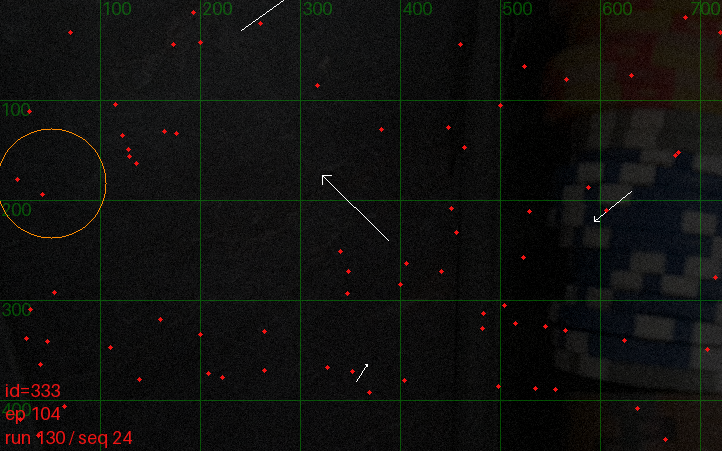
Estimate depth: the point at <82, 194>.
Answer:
15.0 cm
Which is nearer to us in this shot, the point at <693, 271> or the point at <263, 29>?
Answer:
The point at <693, 271>
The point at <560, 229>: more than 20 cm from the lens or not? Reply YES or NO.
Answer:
NO
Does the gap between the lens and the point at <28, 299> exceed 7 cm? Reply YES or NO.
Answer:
YES
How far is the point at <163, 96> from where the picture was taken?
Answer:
15.7 cm
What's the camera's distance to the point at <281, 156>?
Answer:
15.1 cm
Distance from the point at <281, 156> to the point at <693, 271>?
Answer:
10.1 cm
